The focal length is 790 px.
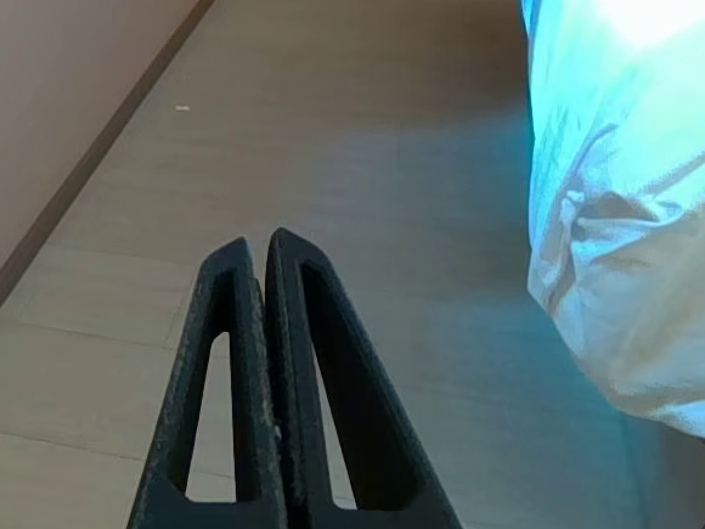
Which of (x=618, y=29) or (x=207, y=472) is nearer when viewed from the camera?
(x=618, y=29)

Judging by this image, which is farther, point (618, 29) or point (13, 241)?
point (13, 241)

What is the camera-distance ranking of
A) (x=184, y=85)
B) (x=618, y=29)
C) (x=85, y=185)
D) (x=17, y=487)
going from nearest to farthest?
(x=618, y=29) → (x=17, y=487) → (x=85, y=185) → (x=184, y=85)

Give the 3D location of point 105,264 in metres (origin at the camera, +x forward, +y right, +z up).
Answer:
(1.154, -0.374, 0.001)

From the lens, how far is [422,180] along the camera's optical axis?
1.456 m

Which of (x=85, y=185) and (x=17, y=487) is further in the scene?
(x=85, y=185)

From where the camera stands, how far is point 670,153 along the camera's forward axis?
1.805 ft

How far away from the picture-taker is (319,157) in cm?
147.6

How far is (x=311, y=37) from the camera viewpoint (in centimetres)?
190.7

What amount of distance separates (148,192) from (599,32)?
2.719ft

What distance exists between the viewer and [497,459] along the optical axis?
985mm

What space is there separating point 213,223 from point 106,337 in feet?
1.006

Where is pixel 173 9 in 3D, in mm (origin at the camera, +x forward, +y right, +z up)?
(1704, -393, 555)

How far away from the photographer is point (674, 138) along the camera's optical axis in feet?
1.804

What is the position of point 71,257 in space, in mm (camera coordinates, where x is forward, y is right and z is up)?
(1152, -428, 12)

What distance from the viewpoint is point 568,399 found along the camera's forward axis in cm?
108.1

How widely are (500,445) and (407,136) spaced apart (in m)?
0.736

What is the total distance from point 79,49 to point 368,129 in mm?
584

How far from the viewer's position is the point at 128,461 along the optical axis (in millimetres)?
882

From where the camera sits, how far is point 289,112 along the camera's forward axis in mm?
1599

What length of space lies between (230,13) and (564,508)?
146.5 cm

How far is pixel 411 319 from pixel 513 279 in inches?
7.61

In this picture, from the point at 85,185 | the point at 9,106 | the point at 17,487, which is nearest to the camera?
the point at 17,487
